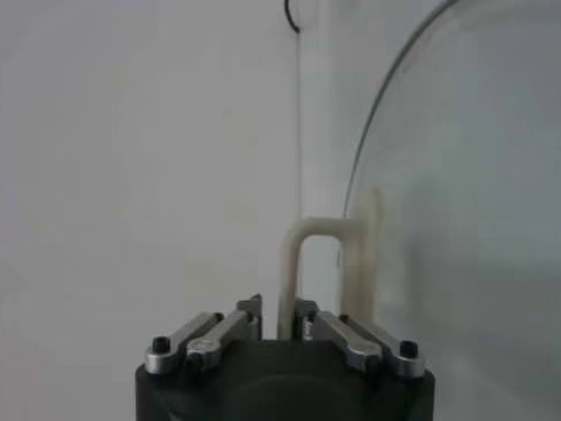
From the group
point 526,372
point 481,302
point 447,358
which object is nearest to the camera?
point 526,372

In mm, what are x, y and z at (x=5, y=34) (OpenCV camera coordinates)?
(-382, -243, 496)

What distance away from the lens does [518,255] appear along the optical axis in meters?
0.15

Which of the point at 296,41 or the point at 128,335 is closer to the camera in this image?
the point at 128,335

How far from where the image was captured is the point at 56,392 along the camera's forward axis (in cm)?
47.1

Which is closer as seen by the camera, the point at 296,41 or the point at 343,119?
the point at 343,119

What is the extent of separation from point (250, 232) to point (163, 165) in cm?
15.2

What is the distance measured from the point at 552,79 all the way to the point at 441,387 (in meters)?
0.15

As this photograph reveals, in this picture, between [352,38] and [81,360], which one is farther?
[81,360]

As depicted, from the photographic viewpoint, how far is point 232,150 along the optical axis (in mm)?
524

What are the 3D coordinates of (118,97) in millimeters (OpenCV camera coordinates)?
(-226, -157, 510)

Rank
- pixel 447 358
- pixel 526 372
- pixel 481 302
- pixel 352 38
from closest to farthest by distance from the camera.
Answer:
pixel 526 372, pixel 481 302, pixel 447 358, pixel 352 38

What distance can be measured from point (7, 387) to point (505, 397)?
0.56m

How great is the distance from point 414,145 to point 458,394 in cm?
13.4

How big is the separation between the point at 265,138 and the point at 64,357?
0.40 m

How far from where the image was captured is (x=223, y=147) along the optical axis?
523mm

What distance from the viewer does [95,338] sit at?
48.2cm

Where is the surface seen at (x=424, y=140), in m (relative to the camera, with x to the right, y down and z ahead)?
(0.080, -0.039, 0.215)

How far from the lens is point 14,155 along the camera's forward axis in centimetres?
48.6

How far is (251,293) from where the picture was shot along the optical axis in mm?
512

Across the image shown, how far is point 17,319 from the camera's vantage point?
472 millimetres

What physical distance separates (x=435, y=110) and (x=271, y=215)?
339mm

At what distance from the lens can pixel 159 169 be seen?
0.51 meters
